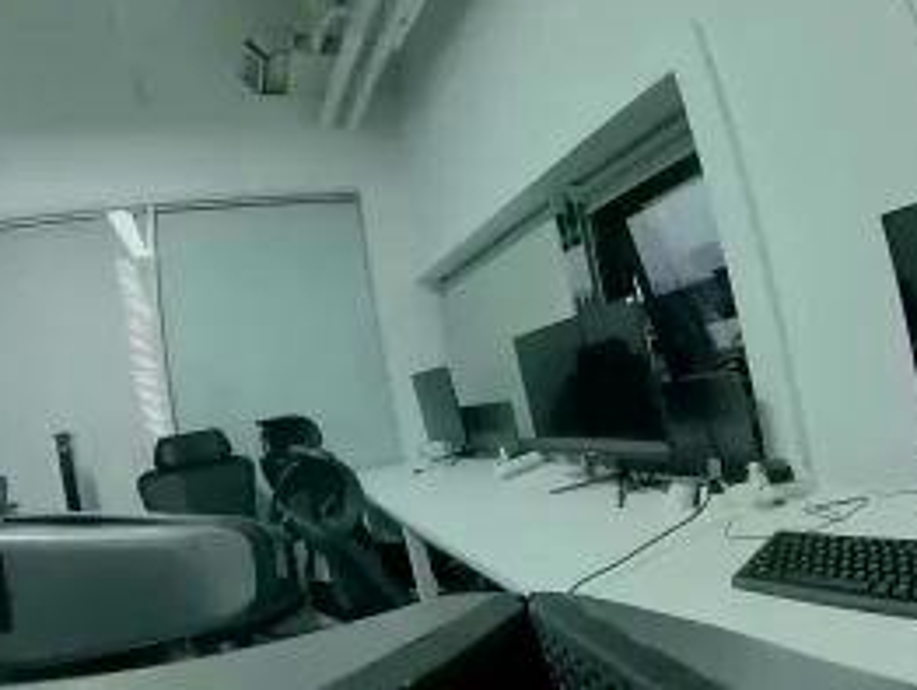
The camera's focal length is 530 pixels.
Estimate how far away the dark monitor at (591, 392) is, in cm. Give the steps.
Real size ≈ 37.2 cm
Opposite edges: (579, 312), (601, 454)
Size in the image = √((601 - 579)² + (454 - 312)²) = 144 px
Distance from the camera = focal length · real size / size in the image = 530 · 37.2 / 144 = 136.9 cm
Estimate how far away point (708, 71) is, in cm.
117.7
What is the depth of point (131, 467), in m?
2.30
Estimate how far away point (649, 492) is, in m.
1.25
